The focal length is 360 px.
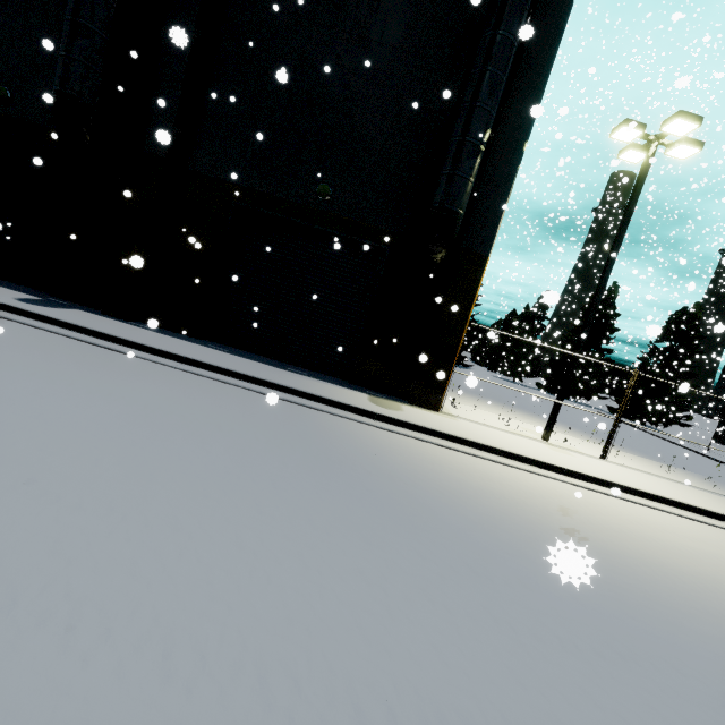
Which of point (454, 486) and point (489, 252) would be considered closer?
point (454, 486)

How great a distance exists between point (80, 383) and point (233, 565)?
4.94 metres

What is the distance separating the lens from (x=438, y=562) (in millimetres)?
4168

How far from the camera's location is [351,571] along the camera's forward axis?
361 cm

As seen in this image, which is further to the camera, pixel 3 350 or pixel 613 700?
pixel 3 350

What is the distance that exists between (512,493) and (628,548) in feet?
6.28

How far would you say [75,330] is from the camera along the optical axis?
29.6ft

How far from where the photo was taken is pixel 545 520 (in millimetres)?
6250

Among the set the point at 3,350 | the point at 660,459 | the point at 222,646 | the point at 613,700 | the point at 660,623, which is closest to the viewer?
the point at 222,646

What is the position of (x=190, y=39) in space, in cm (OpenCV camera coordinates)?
(-486, -917, 1027)

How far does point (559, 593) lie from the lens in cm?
426

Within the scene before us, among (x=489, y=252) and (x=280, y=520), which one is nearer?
(x=280, y=520)

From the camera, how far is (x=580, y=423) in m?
21.7

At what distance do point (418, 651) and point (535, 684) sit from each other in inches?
38.7

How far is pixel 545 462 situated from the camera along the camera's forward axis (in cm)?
918

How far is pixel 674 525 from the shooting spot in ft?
26.6

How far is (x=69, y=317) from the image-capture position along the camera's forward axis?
949cm

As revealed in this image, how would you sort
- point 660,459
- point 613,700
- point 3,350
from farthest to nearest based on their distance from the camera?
point 660,459, point 3,350, point 613,700

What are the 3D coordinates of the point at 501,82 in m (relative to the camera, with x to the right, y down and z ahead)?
(3.42, -6.91, 8.94)

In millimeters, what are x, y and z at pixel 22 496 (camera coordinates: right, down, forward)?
(-3089, 1218, 3289)

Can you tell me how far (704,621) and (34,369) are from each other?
34.6ft

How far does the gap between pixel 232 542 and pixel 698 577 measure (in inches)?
285

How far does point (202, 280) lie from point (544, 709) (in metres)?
12.1
